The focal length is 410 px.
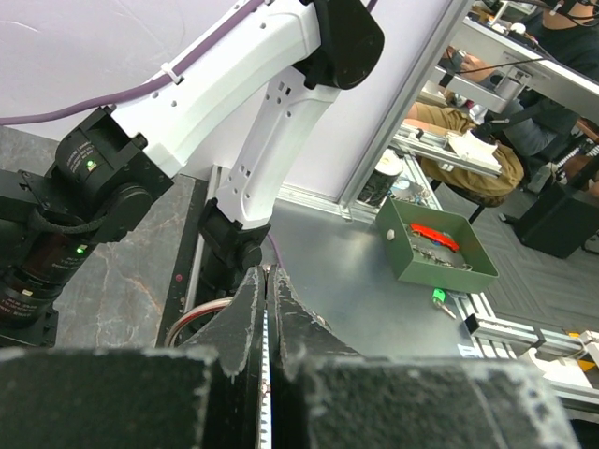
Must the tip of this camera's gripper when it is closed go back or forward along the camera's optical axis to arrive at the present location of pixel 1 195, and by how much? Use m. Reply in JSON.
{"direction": "forward", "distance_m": 0.101}

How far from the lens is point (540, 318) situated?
238.5cm

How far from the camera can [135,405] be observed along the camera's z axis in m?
0.030

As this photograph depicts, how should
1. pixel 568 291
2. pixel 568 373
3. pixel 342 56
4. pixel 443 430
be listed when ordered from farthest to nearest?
pixel 568 291
pixel 568 373
pixel 342 56
pixel 443 430

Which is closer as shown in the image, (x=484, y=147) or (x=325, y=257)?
(x=325, y=257)

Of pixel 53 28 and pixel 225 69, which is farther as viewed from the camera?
pixel 53 28

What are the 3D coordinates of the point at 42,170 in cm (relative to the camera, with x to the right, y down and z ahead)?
(-42.4, -8.9, 63.5)

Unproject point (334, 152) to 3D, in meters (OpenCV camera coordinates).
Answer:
(0.069, -0.145, 0.826)

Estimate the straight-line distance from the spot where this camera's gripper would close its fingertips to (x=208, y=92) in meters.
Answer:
0.215

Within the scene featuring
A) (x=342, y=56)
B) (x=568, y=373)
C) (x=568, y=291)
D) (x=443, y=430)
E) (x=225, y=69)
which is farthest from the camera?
(x=568, y=291)

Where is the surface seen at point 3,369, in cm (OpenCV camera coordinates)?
(-2.4, 1.2, 3.1)

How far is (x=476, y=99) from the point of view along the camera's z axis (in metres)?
0.848

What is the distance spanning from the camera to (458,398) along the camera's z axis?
0.104 feet

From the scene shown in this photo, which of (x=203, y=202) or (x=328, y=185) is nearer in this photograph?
(x=203, y=202)

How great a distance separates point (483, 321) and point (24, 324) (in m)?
0.708

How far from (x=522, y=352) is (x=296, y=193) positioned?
52.2cm

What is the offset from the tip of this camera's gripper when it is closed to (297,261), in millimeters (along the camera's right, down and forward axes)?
(7, 46, 568)

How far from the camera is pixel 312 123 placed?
0.438 m

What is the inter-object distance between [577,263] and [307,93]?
3453 millimetres

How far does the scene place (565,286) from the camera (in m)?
2.794

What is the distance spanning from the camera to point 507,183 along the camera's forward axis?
1510mm

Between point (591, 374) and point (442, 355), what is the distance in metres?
0.338

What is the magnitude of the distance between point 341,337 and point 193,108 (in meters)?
0.434

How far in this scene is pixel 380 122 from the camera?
788 millimetres

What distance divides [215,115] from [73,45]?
495mm

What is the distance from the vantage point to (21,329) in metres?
0.331

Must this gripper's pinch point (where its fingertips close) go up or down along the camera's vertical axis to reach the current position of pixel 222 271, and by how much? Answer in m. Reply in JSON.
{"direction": "down", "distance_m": 0.046}
